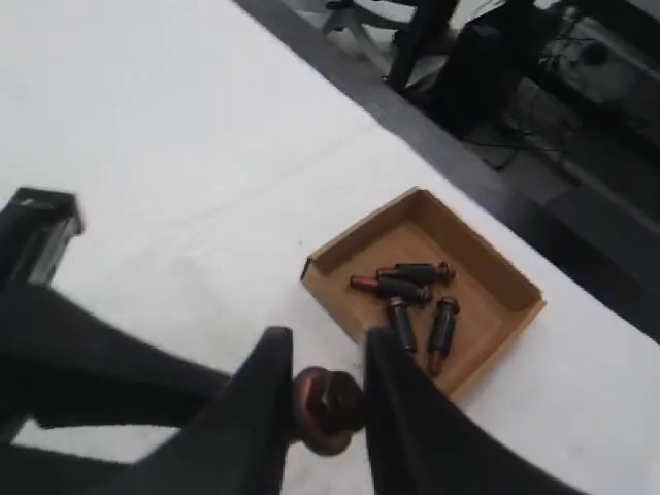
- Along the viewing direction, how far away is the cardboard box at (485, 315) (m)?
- Approx. 0.472 m
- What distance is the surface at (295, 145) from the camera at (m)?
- Approx. 0.540 m
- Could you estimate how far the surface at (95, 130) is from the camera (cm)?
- Approx. 48.0 cm
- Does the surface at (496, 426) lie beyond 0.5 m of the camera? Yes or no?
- No
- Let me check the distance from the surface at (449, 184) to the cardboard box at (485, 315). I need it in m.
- Approx. 0.163 m
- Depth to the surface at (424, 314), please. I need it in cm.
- Approx. 45.5 cm
